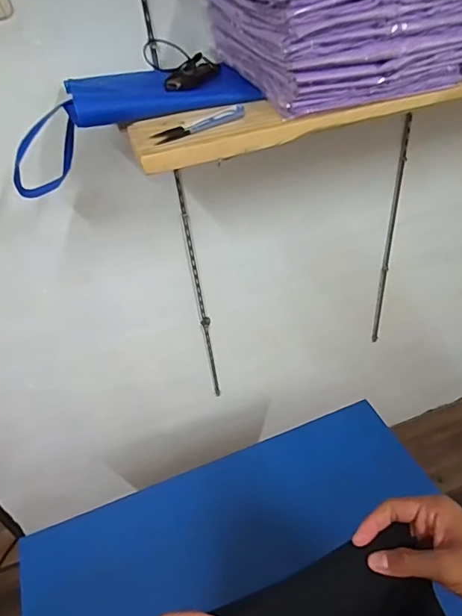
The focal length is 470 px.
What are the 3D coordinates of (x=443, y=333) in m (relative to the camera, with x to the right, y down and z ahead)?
(0.704, 0.086, 1.541)

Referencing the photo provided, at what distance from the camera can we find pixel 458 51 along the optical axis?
1.909ft

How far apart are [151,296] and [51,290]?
21.4 centimetres

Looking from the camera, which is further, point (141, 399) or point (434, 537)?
point (141, 399)

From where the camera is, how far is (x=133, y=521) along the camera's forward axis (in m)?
0.854

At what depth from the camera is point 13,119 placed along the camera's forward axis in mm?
771

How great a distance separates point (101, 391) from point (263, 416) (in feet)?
1.601

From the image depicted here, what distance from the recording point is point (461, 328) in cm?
155.3

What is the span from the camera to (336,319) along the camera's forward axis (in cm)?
132.8

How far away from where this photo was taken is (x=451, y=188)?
4.147 ft

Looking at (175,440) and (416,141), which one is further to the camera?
(175,440)

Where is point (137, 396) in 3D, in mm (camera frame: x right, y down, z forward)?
(-255, 245, 1276)

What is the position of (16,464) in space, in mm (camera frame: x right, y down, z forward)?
(-573, 420, 1241)

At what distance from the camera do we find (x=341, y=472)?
2.888ft

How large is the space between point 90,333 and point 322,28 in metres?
0.810

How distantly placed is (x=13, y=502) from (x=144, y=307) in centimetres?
72.8

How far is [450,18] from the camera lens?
563mm

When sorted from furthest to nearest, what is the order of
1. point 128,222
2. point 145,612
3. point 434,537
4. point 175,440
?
point 175,440 > point 128,222 > point 145,612 > point 434,537

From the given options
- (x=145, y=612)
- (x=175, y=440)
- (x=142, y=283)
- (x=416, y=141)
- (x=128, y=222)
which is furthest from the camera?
(x=175, y=440)

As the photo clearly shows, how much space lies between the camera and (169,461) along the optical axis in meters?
1.404

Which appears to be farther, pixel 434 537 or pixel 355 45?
pixel 355 45

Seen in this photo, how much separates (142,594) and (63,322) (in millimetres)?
580

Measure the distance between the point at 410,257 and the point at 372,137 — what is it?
0.474 meters
